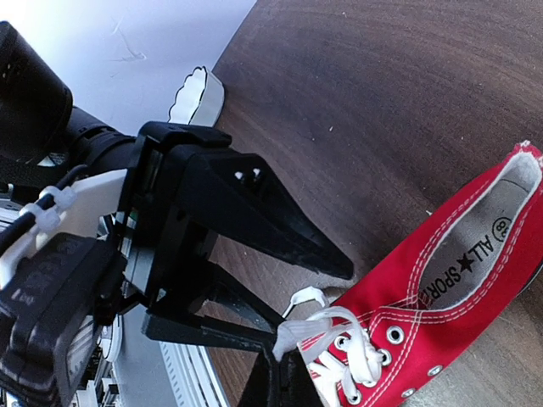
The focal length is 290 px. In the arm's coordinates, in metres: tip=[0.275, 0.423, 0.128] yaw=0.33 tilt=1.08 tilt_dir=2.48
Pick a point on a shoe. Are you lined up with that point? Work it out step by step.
Shoe: pixel (374, 347)
Where the gripper would land, going straight down: (280, 355)
Error right in the picture ~ 0.003 m
Error up in the picture ~ -0.003 m
Picture right, in the arm's axes = (cos(yaw), sin(yaw)) = (cos(0.33), sin(0.33)) = (0.946, 0.324)
Picture up, in the arm's axes = (-sin(yaw), cos(yaw)) = (-0.324, 0.946)
Move = error right * picture right + error up * picture up = 0.003 * (0.946, 0.324) + (-0.003) * (-0.324, 0.946) = (0.004, -0.002) m
Goal = tip + move = (0.275, 0.423) + (0.004, -0.002) = (0.279, 0.421) m
Length of the move = sqrt(0.004**2 + (-0.002)**2) = 0.004 m
Lined up (within 0.02 m)? 0.004 < 0.02, so yes
